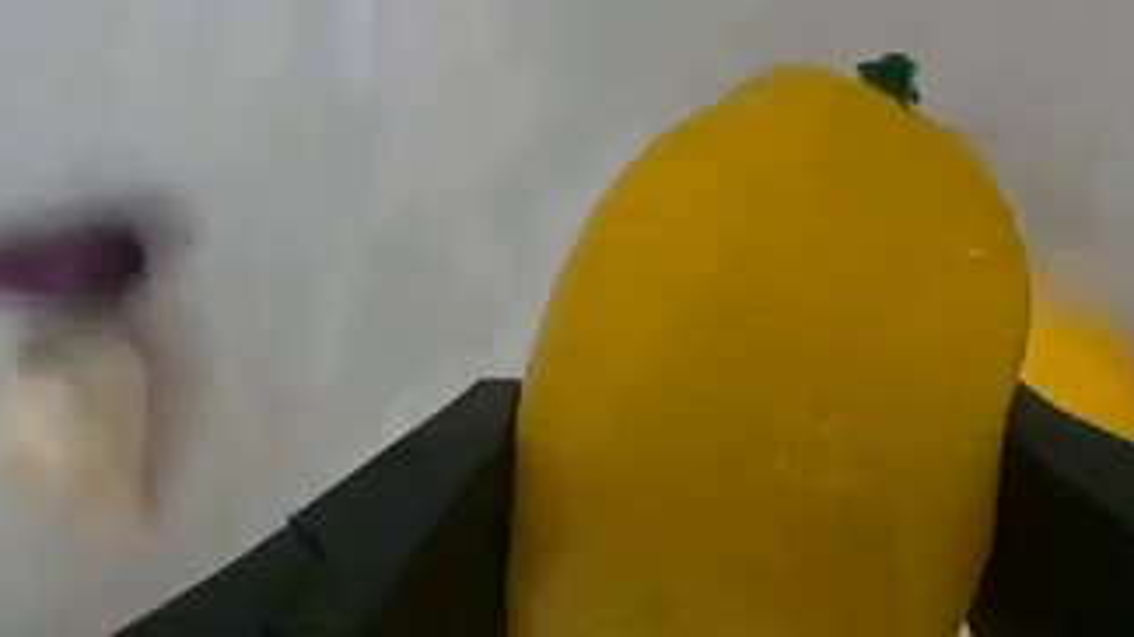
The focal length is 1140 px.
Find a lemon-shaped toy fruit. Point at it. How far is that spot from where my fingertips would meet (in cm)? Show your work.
Where the fingertips would meet: at (720, 443), depth ≈ 11.0 cm
Lemon-shaped toy fruit: at (771, 369), depth ≈ 8.6 cm
Ahead = object depth − fingertip depth = 8.6 − 11.0 = -2.4 cm
Right of the fingertips ≈ 0.2 cm
Down from the fingertips ≈ -1.0 cm
Total distance = √(ahead² + right² + down²) = √((-2.4)² + 0.2² + (-1.0)²) = 2.6 cm
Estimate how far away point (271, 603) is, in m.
0.063
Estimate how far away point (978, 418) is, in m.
0.089
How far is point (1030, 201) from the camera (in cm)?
27.2
